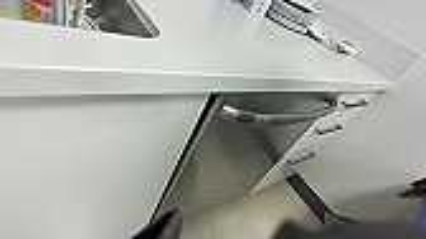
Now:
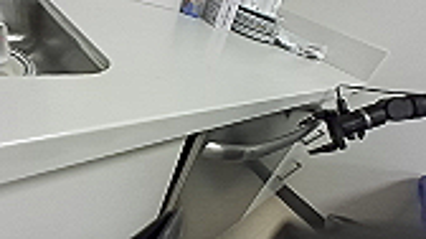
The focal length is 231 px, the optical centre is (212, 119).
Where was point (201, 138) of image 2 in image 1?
[220, 100]
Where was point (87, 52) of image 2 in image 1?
[142, 21]
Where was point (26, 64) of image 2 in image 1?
[93, 27]
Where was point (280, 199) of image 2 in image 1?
[290, 186]
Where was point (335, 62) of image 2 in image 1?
[367, 59]
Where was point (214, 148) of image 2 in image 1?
[230, 111]
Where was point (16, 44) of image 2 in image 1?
[88, 11]
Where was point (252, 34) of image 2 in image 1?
[287, 23]
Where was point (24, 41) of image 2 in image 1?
[92, 9]
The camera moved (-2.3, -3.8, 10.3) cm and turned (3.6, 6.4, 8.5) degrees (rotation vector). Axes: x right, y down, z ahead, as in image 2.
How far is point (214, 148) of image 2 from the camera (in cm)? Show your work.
Same point in image 1: (230, 111)
Lens distortion: small
With the camera's turn undone = (230, 111) rotated by (-3.6, -6.4, -8.5) degrees = (204, 125)
Disparity in y = 125 - 148 = -23 px
Pixels from centre = 125 - 119 = 6 px
Depth = (focal length * move down - pixels from centre * move ahead) / disparity = (231 * (-3.8) - 6 * 10.3) / (-23) = (-877.8 - 61.8) / (-23) = -939.6 / (-23) = 40.9 cm
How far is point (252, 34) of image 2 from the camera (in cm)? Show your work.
Same point in image 1: (287, 23)
Lens distortion: small
With the camera's turn undone = (287, 23) rotated by (-3.6, -6.4, -8.5) degrees = (245, 34)
Disparity in x = 245 - 252 = -7 px, too small to triangulate
Estimated depth ≈ 96.3 cm
